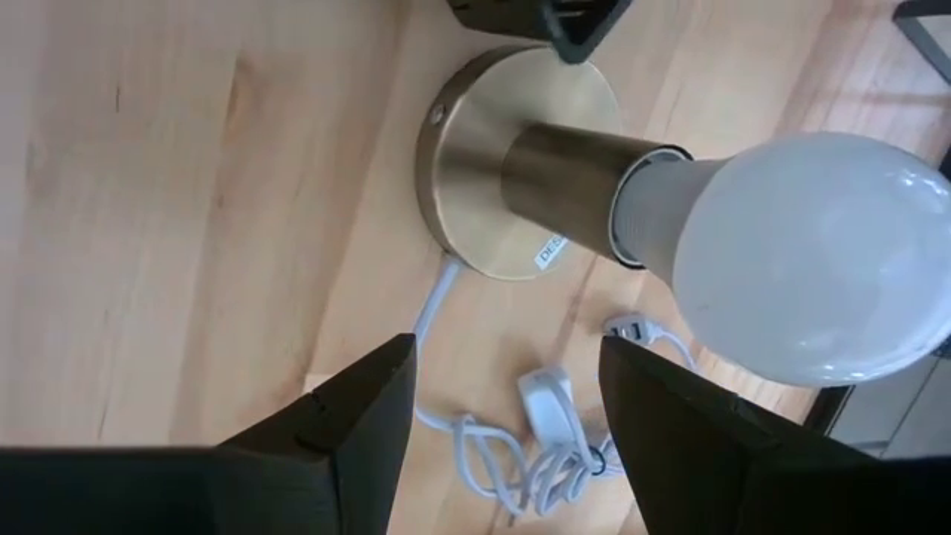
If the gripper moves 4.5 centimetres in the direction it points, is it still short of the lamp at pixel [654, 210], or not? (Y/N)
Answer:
N
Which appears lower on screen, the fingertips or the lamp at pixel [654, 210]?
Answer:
The fingertips are lower in the picture.
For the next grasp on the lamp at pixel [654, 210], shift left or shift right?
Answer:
Right, judging by the image.
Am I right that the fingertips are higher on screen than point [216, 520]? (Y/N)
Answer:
Y.
